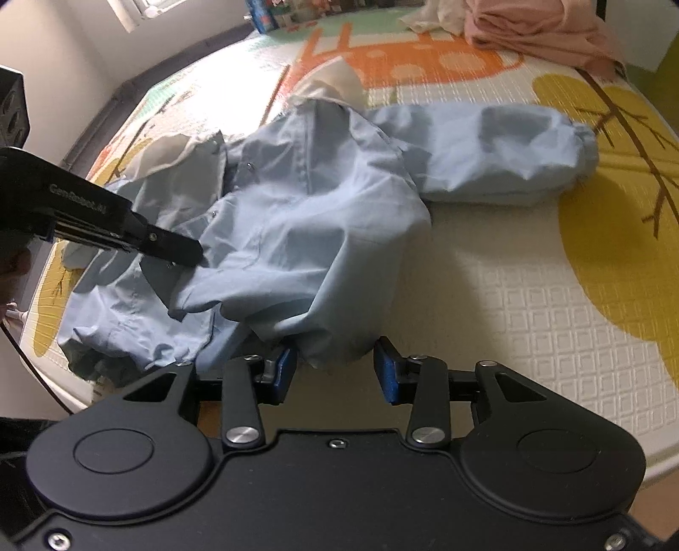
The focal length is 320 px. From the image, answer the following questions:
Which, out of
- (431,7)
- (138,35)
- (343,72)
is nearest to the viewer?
(343,72)

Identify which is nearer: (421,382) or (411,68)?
(421,382)

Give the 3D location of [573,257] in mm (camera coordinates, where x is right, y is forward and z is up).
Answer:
(176, 191, 8)

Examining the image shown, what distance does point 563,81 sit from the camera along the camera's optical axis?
0.987ft

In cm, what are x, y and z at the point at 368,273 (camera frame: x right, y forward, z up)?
(1.2, 13.4, -0.2)

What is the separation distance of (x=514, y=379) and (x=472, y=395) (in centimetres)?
1.4

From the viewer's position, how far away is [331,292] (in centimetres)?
13.0

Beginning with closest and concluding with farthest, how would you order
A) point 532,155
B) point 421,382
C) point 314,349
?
1. point 421,382
2. point 314,349
3. point 532,155

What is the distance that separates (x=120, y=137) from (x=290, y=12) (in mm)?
544

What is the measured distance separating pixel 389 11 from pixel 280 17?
0.274 meters

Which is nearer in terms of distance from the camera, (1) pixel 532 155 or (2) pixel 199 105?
(1) pixel 532 155

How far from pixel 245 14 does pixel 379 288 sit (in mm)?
1620

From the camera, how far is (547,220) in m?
0.211

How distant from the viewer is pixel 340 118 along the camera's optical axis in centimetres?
24.9

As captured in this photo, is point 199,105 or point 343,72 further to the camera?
point 199,105

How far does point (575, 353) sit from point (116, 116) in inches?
87.97

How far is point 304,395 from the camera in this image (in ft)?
0.636

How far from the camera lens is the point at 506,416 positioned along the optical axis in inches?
2.37

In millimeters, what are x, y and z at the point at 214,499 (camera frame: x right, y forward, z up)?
(-22, 40, -40)

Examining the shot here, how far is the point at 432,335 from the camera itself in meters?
0.194

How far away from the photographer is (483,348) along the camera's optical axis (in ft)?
0.592

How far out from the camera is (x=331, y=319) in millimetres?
128

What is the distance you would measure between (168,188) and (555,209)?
1.233 feet
